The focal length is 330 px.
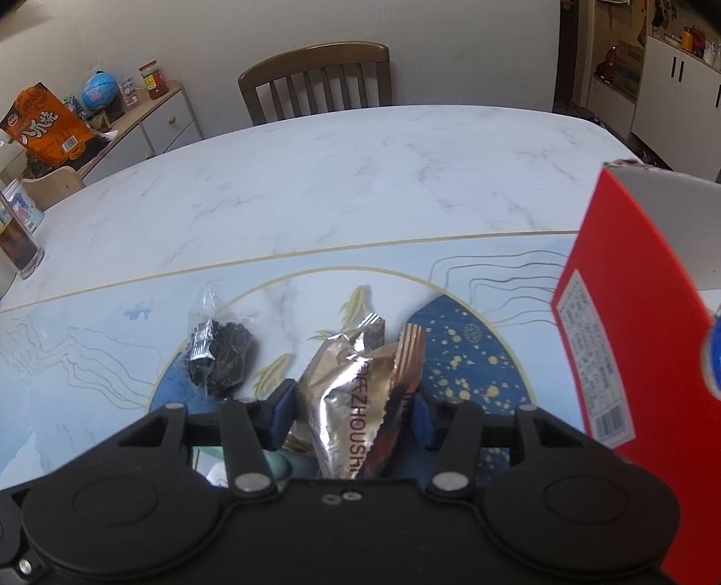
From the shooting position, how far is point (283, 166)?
35.5cm

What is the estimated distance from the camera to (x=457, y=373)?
0.185m

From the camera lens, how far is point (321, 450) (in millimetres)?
106

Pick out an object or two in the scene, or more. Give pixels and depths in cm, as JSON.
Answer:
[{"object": "white marble-patterned table", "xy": [360, 180], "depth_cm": 31.3}, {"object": "gold foil snack packet", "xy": [347, 405], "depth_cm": 11.1}]

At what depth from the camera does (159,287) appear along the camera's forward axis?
267 mm

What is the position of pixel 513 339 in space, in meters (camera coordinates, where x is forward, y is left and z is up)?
(0.191, -0.100, -0.020)

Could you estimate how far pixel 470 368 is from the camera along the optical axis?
18.5cm

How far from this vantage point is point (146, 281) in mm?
276

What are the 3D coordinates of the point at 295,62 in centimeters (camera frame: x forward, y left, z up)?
(78.2, 16.8, 71.7)

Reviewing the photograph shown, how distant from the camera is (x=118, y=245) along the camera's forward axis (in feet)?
1.075

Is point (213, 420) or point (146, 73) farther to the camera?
point (146, 73)

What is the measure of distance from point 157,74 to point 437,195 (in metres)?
1.084

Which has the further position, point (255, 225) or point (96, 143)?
point (96, 143)

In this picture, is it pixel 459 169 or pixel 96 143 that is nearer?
pixel 459 169

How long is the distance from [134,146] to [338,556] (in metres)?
0.965

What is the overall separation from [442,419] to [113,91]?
4.319 feet

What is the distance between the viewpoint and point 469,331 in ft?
0.656

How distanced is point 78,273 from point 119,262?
0.274ft
